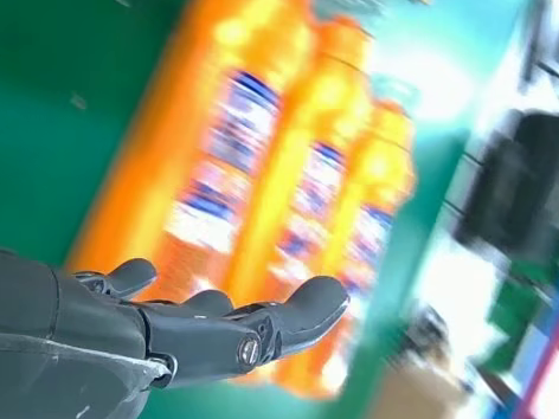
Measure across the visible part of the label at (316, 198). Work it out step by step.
True size ~ 10.1 cm
Endpoints: (288, 284), (333, 149)
Size in the image = sqrt((333 - 288)**2 + (284 - 149)**2) = 142 px
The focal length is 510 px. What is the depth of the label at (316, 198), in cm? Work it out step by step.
Depth = focal length * true size / size in the image = 510 * 10.1 / 142 = 36.3 cm
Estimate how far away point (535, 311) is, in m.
2.172
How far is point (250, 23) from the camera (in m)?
0.282
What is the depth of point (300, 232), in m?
0.359
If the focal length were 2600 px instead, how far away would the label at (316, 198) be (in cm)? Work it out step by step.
Depth = focal length * true size / size in the image = 2600 * 10.1 / 142 = 184.9 cm
